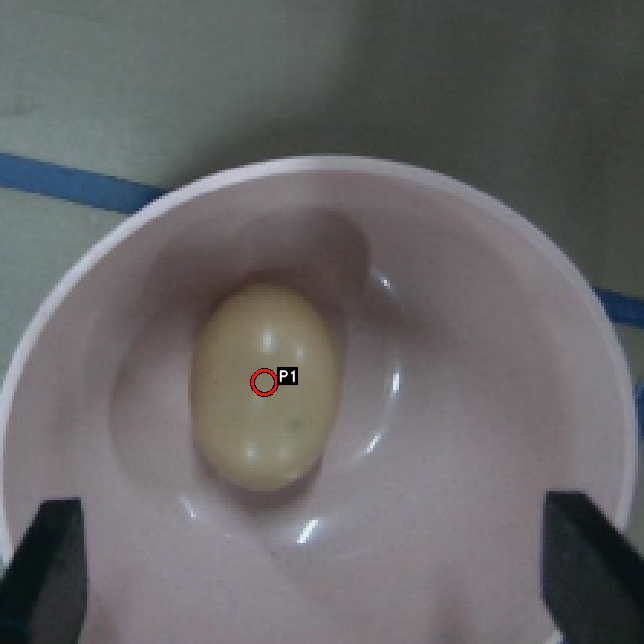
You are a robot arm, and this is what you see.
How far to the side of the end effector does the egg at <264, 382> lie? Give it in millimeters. 8 millimetres left
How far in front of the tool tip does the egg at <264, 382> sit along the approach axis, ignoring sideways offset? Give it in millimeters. 42 millimetres
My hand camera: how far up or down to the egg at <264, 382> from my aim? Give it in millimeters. 16 millimetres up
